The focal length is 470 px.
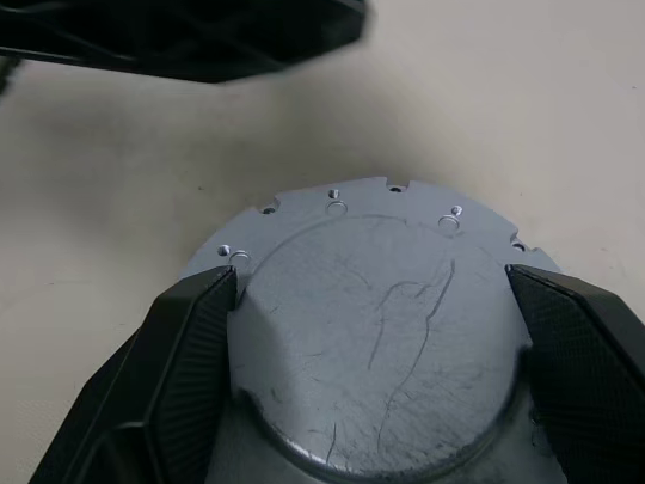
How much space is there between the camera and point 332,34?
84mm

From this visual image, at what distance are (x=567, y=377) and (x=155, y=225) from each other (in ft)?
0.38

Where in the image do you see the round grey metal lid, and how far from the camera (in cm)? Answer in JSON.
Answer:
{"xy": [375, 337], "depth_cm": 8.7}

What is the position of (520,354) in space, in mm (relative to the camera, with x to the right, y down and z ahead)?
(36, 20, 86)

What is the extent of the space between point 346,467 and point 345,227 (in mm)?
48

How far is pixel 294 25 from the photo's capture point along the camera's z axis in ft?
0.27

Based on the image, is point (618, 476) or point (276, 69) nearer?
point (618, 476)

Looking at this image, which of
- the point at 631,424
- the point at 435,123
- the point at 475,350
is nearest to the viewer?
the point at 631,424

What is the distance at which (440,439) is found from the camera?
7.7 centimetres

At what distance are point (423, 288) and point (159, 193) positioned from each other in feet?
0.31

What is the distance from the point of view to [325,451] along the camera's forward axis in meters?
0.08

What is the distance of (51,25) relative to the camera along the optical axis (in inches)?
2.89

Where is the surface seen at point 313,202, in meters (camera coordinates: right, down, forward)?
(-0.002, -0.009, 0.109)

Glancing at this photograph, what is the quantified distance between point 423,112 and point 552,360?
114mm

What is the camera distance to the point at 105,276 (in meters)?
0.13

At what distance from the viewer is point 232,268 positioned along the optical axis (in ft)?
0.31

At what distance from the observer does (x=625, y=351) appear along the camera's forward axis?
0.06 m
